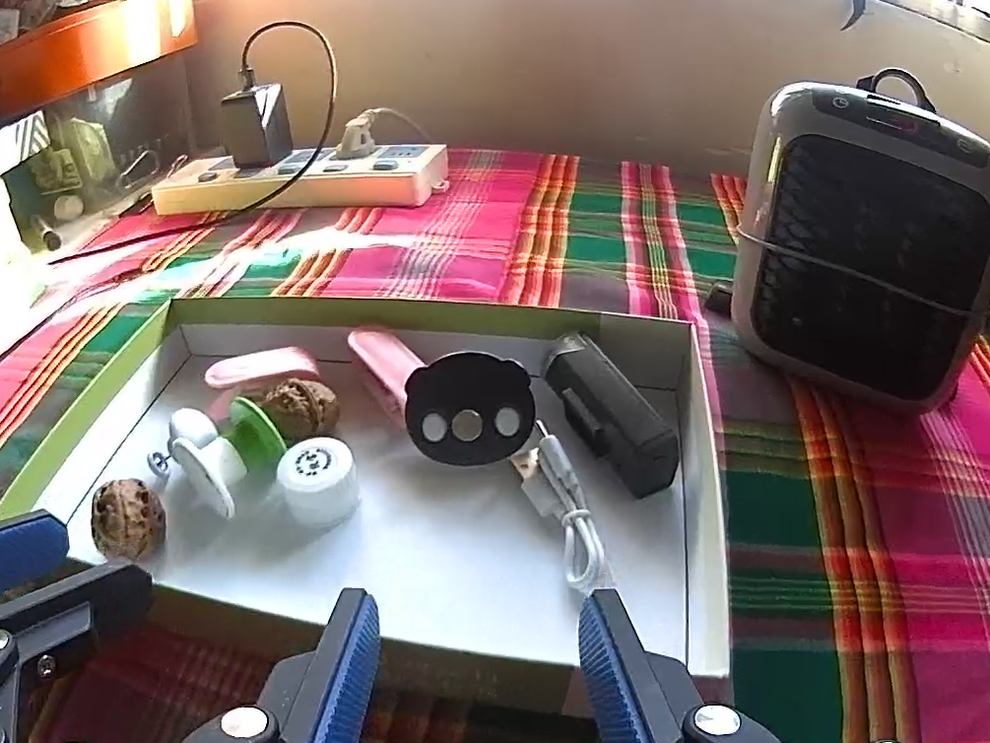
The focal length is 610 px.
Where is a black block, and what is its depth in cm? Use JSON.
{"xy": [616, 412], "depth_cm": 20.1}
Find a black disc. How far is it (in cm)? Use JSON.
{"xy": [467, 407], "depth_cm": 21.7}
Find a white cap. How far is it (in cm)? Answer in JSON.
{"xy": [317, 479], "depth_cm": 19.8}
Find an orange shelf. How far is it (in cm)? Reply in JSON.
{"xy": [83, 38], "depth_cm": 37.1}
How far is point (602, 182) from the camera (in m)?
0.435
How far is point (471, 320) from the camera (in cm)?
24.3
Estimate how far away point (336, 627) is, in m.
0.104
